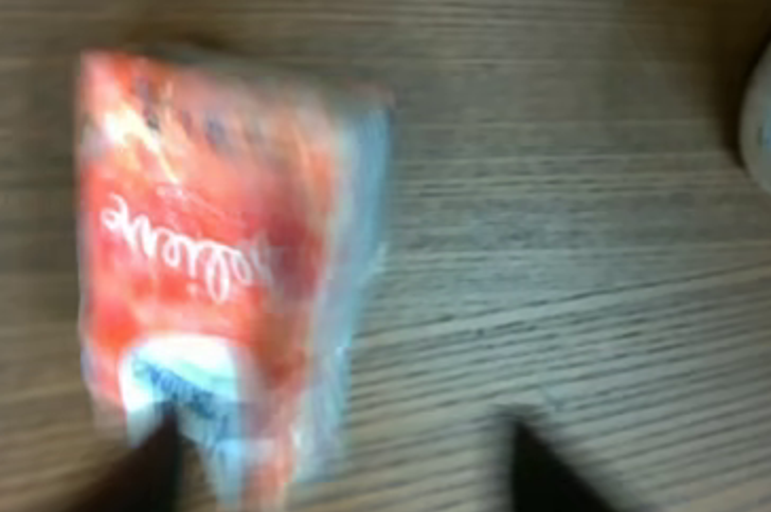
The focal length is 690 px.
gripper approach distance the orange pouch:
1.3 centimetres
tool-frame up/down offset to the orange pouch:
3.7 centimetres up
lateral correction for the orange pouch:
1.5 centimetres to the left
